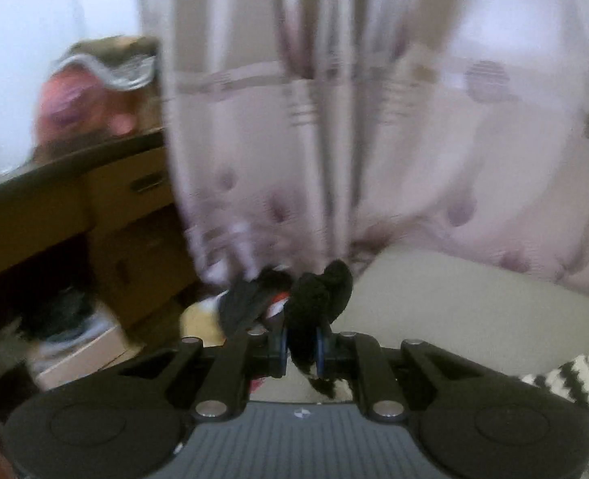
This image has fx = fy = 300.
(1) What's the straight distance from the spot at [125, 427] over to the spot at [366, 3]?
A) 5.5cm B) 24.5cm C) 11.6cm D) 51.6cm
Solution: D
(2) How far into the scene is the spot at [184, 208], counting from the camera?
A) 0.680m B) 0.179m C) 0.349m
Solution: A
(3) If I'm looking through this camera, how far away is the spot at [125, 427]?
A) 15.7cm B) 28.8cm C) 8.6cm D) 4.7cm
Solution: D
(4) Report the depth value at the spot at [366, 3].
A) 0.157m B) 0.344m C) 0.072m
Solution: B
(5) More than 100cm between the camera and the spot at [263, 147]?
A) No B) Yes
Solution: A
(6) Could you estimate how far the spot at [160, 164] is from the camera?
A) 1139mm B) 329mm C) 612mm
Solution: C
